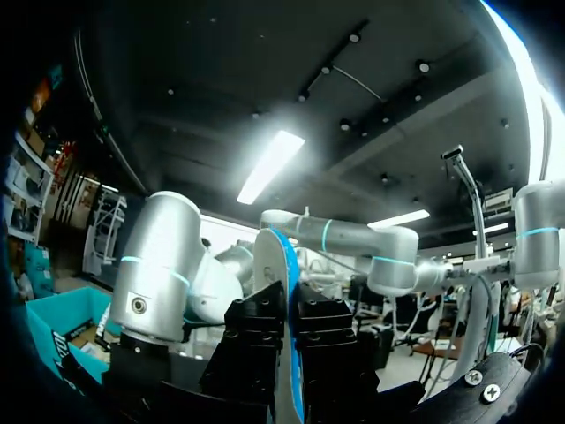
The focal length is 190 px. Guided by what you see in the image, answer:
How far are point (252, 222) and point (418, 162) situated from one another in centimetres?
401.4

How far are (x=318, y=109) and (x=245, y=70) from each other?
0.911 m

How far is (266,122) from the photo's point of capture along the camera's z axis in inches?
82.19

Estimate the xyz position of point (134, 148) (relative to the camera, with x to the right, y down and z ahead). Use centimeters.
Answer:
(-299.1, -133.7, 253.4)

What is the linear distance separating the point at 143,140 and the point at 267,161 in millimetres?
2474

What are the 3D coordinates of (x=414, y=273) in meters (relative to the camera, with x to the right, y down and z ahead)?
(0.343, 0.152, 0.406)

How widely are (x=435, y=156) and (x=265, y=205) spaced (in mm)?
3439

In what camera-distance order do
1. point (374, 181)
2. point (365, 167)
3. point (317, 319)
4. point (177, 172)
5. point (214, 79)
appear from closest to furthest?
1. point (317, 319)
2. point (214, 79)
3. point (365, 167)
4. point (374, 181)
5. point (177, 172)

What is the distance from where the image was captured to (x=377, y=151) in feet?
6.430

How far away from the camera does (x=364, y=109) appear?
5.497 feet

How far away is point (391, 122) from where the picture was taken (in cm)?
155.1

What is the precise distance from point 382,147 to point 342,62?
1.080m

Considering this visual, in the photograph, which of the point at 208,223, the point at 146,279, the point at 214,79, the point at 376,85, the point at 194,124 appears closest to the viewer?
the point at 146,279

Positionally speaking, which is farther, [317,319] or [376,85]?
[376,85]

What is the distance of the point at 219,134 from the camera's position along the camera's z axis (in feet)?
7.645

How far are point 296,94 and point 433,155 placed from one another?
200.6cm

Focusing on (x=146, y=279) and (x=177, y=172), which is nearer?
(x=146, y=279)

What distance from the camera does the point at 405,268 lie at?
399 mm

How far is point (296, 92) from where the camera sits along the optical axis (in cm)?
164.6

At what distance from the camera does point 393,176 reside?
255.8 centimetres

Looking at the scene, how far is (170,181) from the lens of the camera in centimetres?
358.4

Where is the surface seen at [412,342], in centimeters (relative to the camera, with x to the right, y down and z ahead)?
(185.4, 185.6, 183.8)
